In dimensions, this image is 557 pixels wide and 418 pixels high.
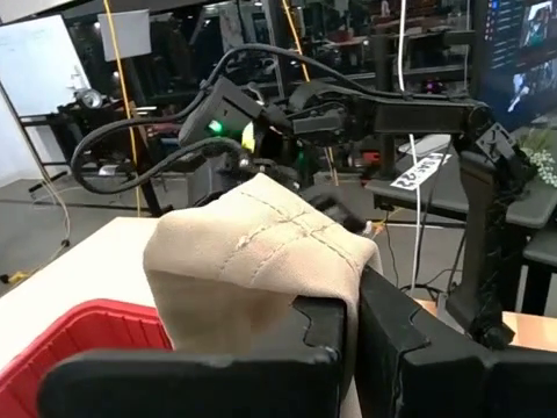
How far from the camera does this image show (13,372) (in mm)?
524

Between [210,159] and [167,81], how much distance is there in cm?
379.6

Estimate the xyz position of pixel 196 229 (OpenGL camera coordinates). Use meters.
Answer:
(-0.021, -0.005, -0.100)

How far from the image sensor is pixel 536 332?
66.9 centimetres

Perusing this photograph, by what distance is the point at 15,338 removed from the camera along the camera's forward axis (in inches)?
37.61

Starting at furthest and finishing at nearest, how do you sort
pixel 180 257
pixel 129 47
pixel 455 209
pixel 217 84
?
1. pixel 129 47
2. pixel 455 209
3. pixel 217 84
4. pixel 180 257

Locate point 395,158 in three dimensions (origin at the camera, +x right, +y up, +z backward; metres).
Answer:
(0.340, 0.147, -1.070)

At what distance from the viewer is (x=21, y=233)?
356.0 cm

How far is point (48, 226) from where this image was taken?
3.579 metres

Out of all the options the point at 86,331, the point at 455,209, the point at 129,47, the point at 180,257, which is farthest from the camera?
the point at 129,47

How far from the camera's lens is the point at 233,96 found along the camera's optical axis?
36.7 centimetres

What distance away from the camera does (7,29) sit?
3381 mm

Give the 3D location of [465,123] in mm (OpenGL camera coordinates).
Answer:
(216, 99, -416)

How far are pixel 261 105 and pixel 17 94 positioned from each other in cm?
417.1

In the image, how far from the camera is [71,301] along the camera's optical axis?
105.1cm

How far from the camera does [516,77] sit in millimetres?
784

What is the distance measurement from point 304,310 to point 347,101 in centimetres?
33.6

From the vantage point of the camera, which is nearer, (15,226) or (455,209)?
(455,209)

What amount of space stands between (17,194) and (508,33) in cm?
486.5

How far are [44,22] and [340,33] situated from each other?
8.263 feet

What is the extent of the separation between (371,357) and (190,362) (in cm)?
5.2

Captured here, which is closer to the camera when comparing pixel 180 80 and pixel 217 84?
pixel 217 84

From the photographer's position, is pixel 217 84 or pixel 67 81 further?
pixel 67 81
